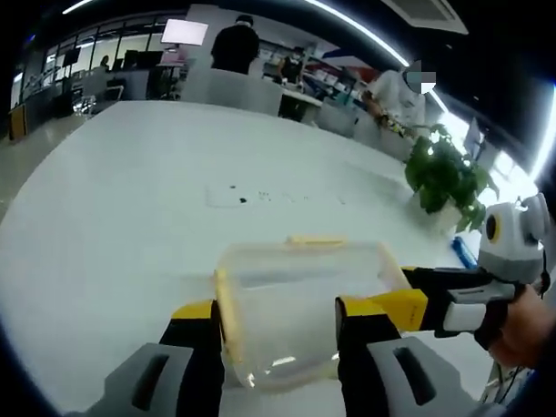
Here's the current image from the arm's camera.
Q1. Guess how far the spot at pixel x=265, y=55 is from the lens. Use m. Digits only.
A1. 3.57

Q2. what is distance between the spot at pixel x=349, y=78 and the spot at pixel x=265, y=55
Use m. Digits only.
A2. 2.09

Q3. How far is the spot at pixel x=349, y=78 from where the picture was taken, in m? Digits only.
A3. 3.24

Q4. Find the depth of the spot at pixel x=351, y=75. Use m. Digits only.
A4. 3.19

Q5. What is the depth value of the spot at pixel x=227, y=207, in m? Digits only.
A5. 0.27

Q6. From the viewpoint of this shot, is the spot at pixel x=317, y=319 under 0.4 m away? (Y/N)
A6. Y

Q7. How far does the spot at pixel x=327, y=300 lie from the point of view of this shot, in m? Digits only.
A7. 0.19

